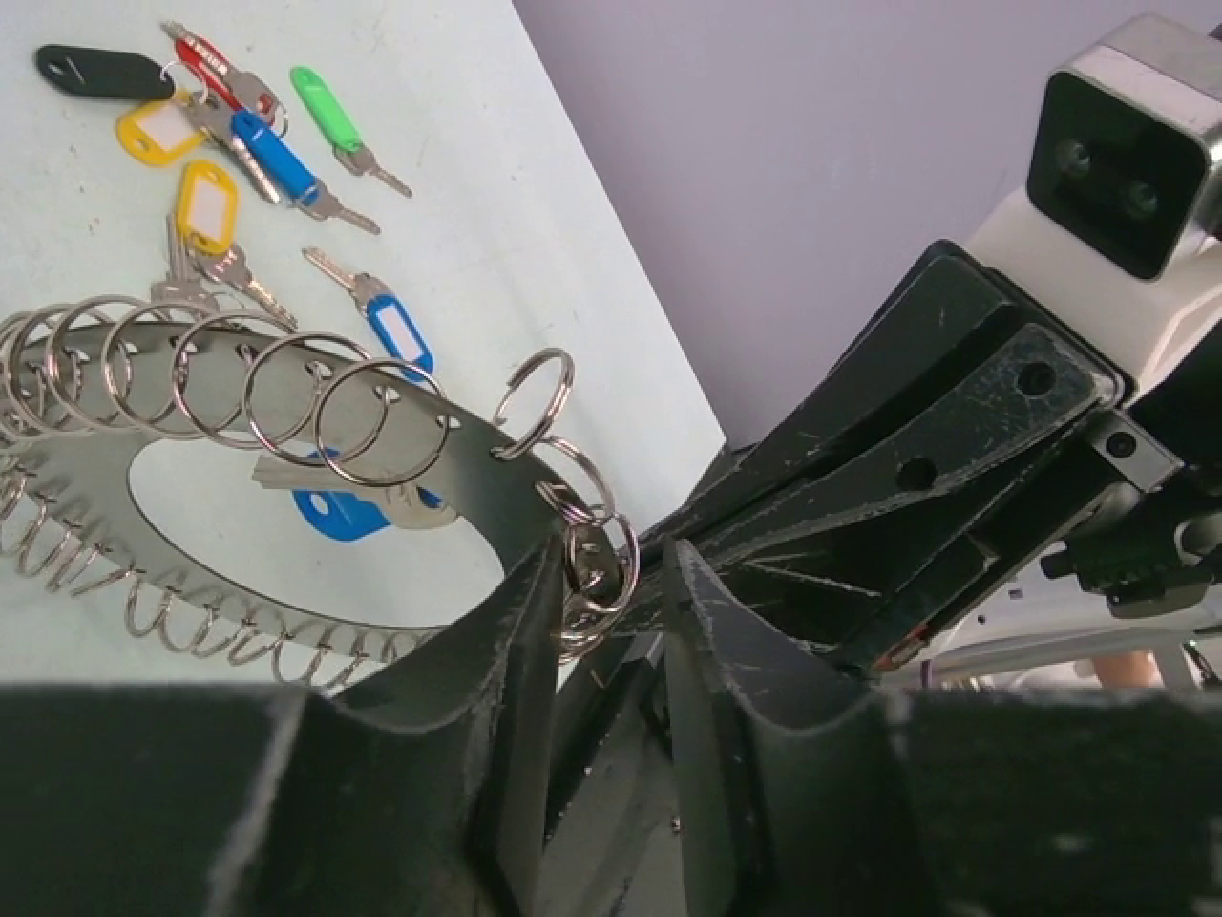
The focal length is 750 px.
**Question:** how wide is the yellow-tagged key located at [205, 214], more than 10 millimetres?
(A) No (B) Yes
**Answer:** (B)

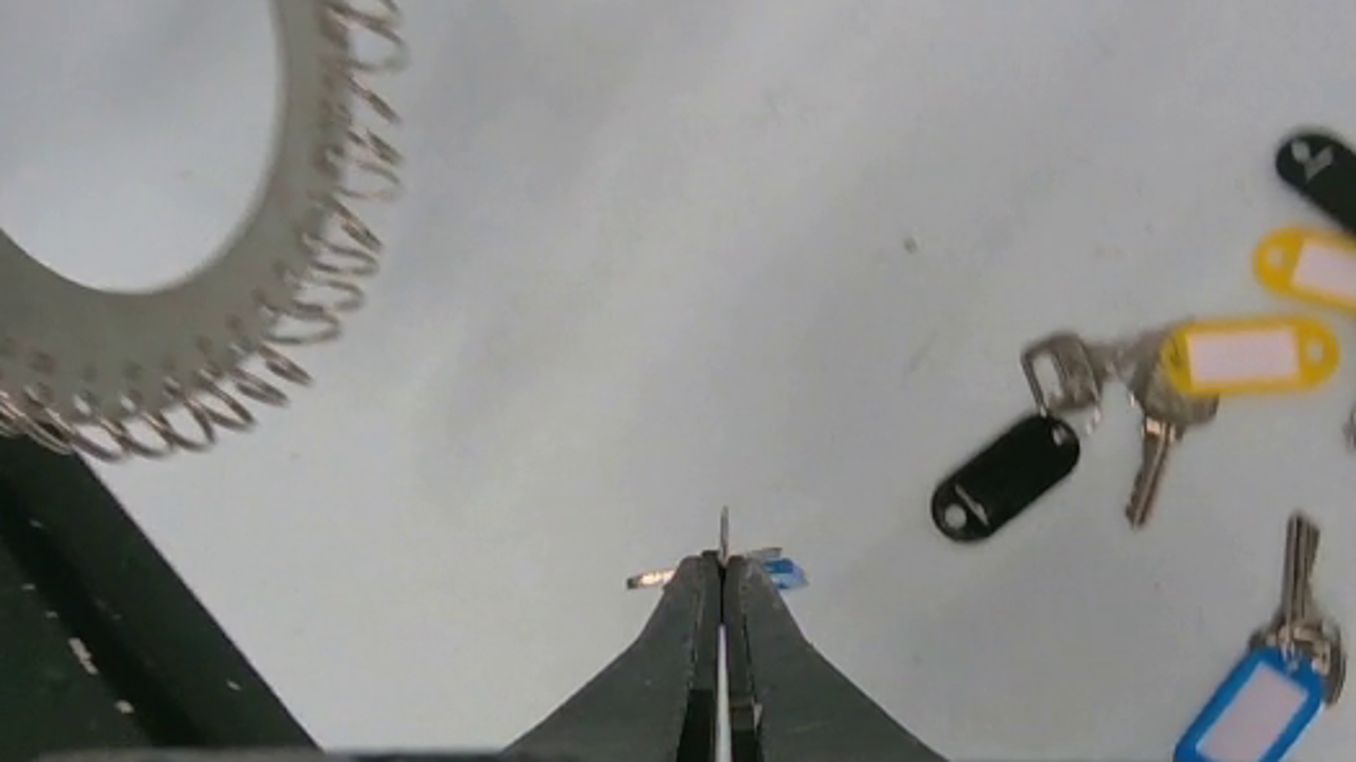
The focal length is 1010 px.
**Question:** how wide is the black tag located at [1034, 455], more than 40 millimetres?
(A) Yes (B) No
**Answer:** (B)

